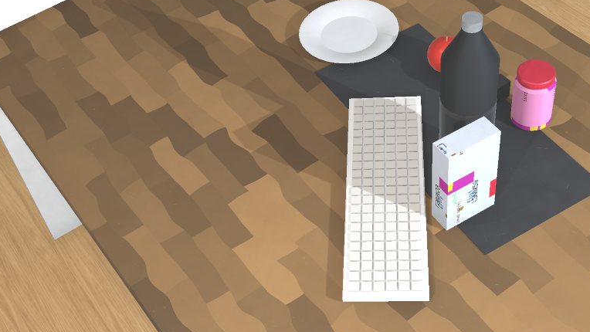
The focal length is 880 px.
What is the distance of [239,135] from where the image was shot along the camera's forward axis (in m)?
1.600

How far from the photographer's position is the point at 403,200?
1.432m

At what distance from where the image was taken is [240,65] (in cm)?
173.0

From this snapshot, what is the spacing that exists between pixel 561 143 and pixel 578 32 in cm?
129.0

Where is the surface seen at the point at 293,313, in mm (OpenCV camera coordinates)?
(-2, 224, 1332)

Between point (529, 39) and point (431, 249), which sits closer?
point (431, 249)

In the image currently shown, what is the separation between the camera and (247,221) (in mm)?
1462

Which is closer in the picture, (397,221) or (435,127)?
(397,221)

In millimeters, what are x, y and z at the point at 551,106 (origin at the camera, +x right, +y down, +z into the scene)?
(436, -101, 1493)

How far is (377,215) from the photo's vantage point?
4.651 feet

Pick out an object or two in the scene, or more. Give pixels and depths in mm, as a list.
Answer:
- plate (348, 31): 1754 mm
- keyboard (385, 202): 1437 mm
- jar (533, 95): 1458 mm
- bottle (468, 77): 1294 mm

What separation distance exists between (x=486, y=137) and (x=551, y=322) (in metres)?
0.285

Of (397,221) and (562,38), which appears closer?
(397,221)

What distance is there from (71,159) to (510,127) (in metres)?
0.790

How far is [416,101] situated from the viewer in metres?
1.586

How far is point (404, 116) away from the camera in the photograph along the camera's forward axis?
1559mm

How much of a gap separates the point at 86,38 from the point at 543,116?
944 millimetres

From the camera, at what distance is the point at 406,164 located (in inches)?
58.38
